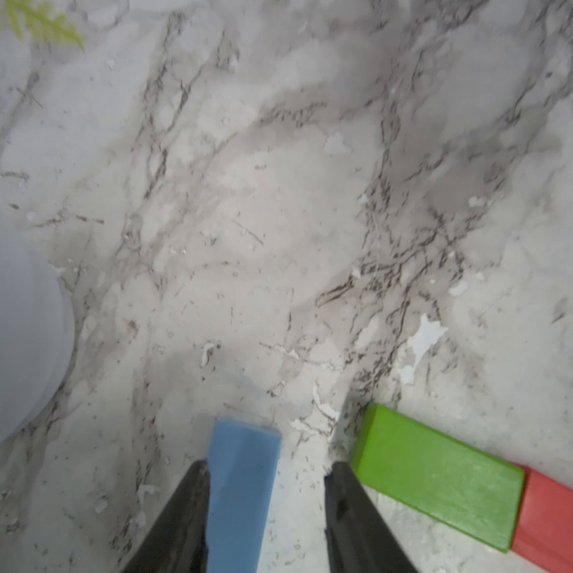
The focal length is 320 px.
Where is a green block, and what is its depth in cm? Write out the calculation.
Position in the image: (431, 472)
Edges: (423, 512), (455, 440)
Span in pixels = sqrt((455 - 423)^2 + (512 - 440)^2) = 79 px
True span: about 2.9 cm
Depth = focal length * true span / span in pixels = 320 * 2.9 / 79 = 11.7 cm
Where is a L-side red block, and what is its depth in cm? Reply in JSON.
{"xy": [571, 535], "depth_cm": 12.0}
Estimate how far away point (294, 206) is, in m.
0.173
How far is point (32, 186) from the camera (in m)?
0.179
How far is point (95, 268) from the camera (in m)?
0.168
